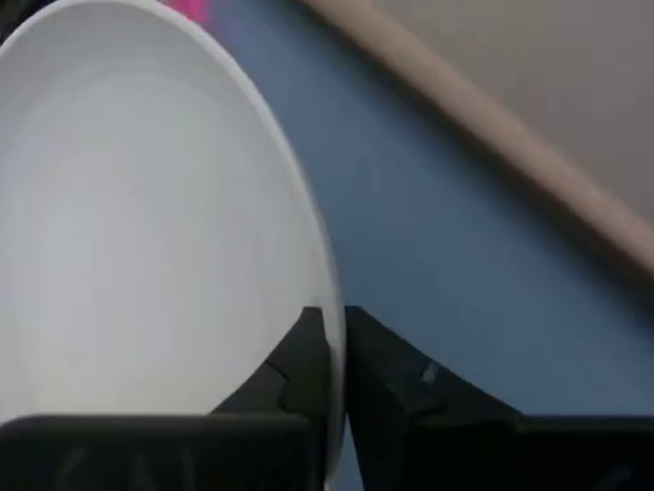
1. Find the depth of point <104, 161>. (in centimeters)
About 14.1 cm.
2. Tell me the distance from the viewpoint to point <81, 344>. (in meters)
About 0.154 m.
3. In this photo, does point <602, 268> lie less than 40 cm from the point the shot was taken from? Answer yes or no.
Yes.
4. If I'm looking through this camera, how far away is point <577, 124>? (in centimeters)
About 22.1 cm.
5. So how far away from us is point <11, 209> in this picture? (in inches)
About 6.4 in.
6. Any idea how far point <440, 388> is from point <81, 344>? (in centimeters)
About 13.9 cm.
